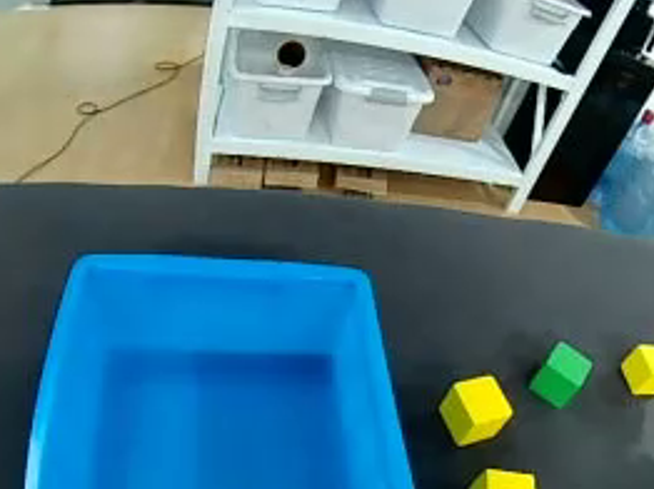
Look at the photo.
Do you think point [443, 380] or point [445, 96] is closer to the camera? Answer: Point [443, 380]
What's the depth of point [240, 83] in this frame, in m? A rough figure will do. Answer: ~1.4 m
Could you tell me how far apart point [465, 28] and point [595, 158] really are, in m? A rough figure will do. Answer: ~0.7 m
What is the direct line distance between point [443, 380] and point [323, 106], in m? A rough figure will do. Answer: ~1.4 m
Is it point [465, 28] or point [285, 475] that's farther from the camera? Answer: Point [465, 28]
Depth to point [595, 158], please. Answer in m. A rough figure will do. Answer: ~1.8 m
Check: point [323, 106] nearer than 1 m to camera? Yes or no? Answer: No
